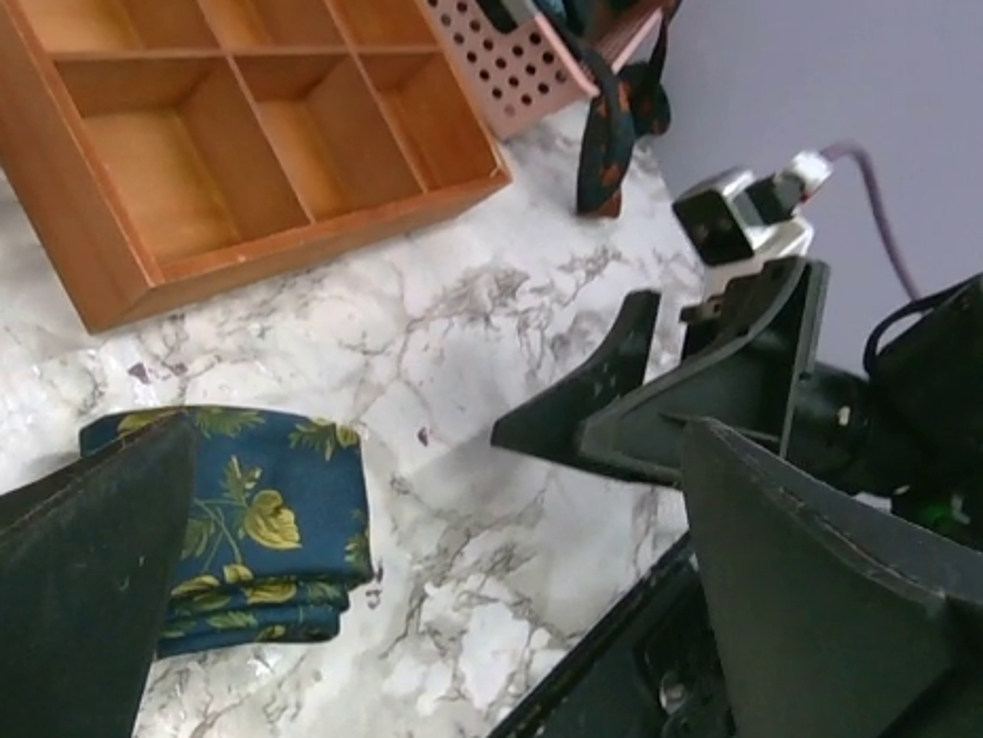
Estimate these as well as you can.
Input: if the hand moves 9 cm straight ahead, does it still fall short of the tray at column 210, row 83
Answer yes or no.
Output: yes
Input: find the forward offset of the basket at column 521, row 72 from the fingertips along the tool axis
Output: 40.5 cm or so.
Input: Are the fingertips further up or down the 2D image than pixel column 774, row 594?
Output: In the 2D image, the fingertips appear further up.
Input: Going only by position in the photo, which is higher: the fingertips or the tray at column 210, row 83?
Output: The tray at column 210, row 83 is higher in the photo.
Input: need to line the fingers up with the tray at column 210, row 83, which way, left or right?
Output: Left, as far as I can tell.
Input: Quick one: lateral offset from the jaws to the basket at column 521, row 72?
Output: About 3.8 cm to the right, I think.
